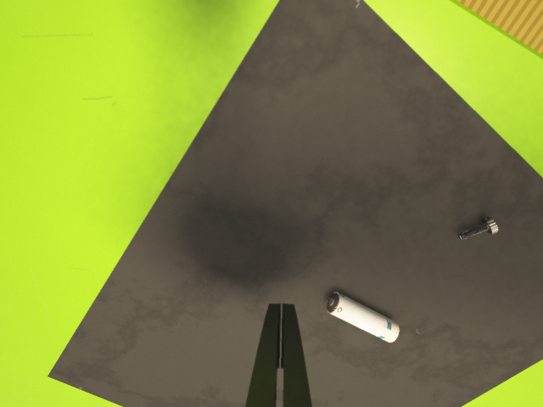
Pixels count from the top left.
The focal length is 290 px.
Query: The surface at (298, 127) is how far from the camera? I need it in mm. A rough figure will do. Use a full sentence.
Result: Relative to the camera, the surface at (298, 127) sits at a depth of 147 mm.
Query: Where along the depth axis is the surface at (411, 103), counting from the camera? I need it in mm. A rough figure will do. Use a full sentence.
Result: The distance from the camera to the surface at (411, 103) is 138 mm.
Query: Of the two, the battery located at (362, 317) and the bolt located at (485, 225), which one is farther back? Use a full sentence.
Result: Between the battery located at (362, 317) and the bolt located at (485, 225), the greater distance from the camera belongs to the battery.
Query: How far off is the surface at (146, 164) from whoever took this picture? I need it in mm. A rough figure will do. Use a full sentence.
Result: The surface at (146, 164) appears at a camera distance of 161 mm.
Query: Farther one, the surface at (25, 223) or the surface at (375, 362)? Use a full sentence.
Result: Checking the surface at (25, 223) against the surface at (375, 362), the farther from the camera turns out to be the surface at (375, 362).
